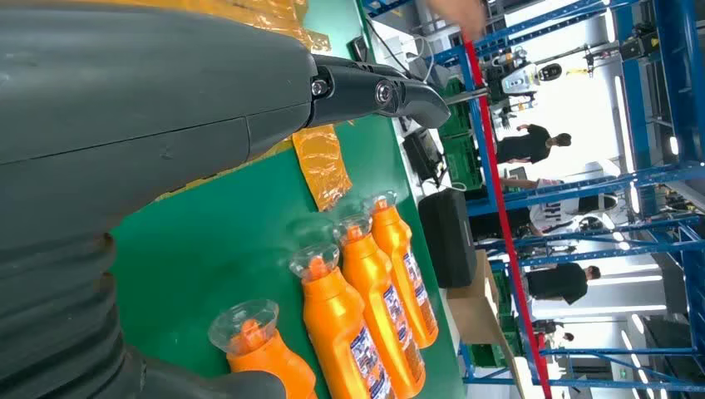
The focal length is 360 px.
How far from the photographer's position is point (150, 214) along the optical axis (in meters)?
0.28

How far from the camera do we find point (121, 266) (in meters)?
0.26
